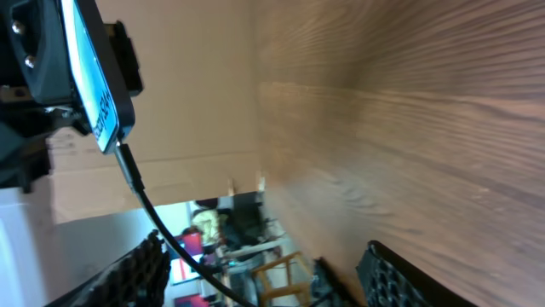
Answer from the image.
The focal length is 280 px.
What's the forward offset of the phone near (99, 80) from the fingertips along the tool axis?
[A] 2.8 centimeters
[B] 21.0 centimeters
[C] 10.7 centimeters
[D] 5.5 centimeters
D
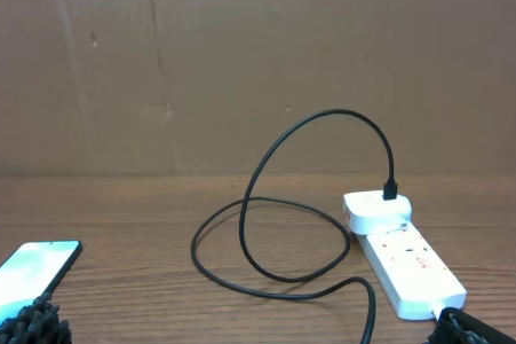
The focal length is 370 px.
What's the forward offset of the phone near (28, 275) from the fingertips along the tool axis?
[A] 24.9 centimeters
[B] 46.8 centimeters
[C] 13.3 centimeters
A
